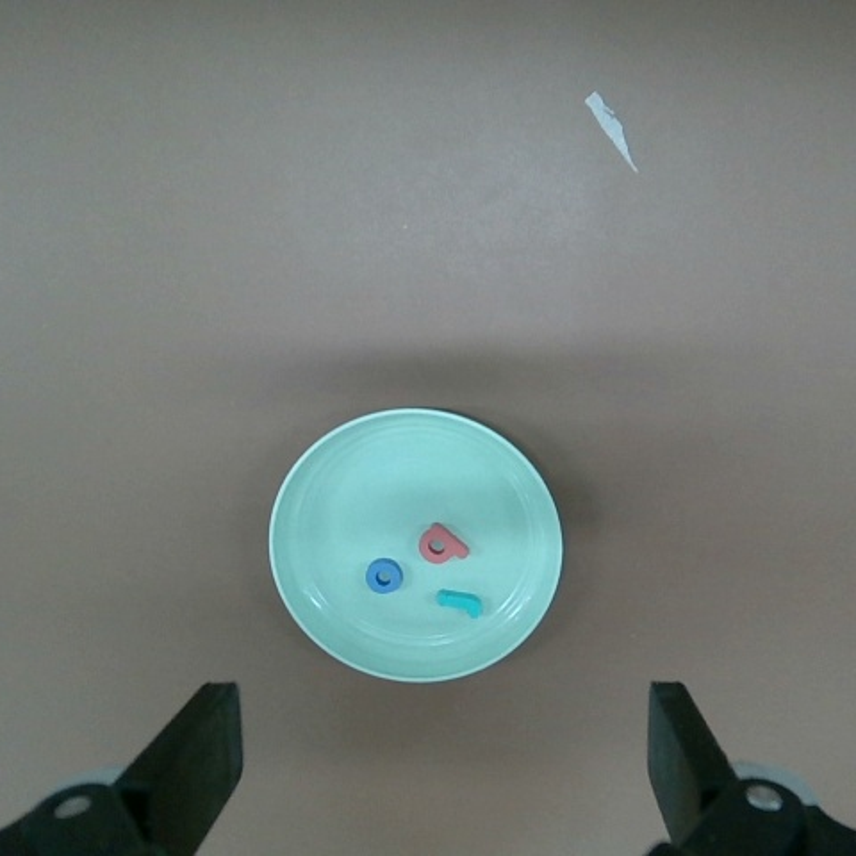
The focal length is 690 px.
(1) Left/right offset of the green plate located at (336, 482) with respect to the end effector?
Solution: left 9.7 centimetres
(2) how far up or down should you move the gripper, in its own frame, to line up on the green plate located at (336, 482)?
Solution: up 0.2 centimetres
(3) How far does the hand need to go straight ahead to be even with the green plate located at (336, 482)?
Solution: 31.6 centimetres
